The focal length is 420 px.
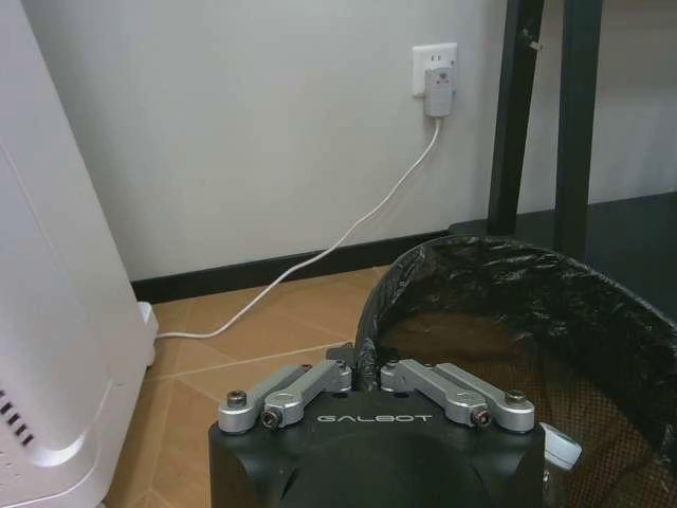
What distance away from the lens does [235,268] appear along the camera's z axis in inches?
34.18

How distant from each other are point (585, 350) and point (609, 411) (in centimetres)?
4.0

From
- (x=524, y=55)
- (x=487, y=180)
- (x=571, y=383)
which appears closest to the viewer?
(x=571, y=383)

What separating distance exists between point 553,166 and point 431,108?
341mm

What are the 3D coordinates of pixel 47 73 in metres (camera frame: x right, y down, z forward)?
(-0.338, -0.214, 0.474)

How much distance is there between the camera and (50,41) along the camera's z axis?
0.635 meters

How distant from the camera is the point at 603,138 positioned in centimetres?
89.6

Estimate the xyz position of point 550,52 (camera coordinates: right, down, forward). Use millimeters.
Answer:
(400, -396, 788)

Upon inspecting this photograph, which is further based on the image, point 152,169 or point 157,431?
point 152,169

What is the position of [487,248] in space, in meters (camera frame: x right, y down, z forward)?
(0.097, -0.008, 0.276)

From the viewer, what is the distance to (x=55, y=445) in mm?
395

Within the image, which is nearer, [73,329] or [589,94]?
[73,329]

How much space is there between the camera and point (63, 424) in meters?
0.400

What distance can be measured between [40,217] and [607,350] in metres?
0.502

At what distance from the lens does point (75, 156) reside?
50.9 centimetres

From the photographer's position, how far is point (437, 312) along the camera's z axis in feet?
0.987

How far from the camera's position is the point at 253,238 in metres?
0.855

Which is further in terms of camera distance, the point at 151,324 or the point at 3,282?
the point at 151,324

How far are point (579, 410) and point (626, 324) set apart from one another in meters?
0.067

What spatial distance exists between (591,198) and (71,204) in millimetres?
1023

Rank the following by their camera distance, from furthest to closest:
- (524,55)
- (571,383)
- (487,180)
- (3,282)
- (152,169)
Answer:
1. (487,180)
2. (152,169)
3. (524,55)
4. (3,282)
5. (571,383)

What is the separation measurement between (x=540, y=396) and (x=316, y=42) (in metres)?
0.648

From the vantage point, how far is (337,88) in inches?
29.42
